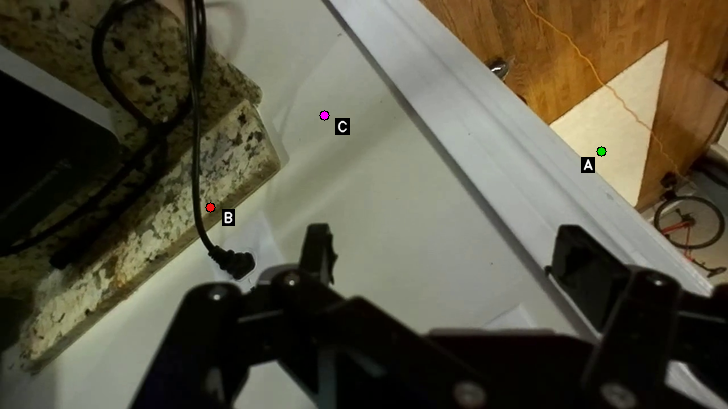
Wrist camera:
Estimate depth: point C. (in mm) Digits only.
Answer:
429
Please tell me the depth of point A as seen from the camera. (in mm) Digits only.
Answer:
3319
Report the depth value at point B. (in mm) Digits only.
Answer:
430
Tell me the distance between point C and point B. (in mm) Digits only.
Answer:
150
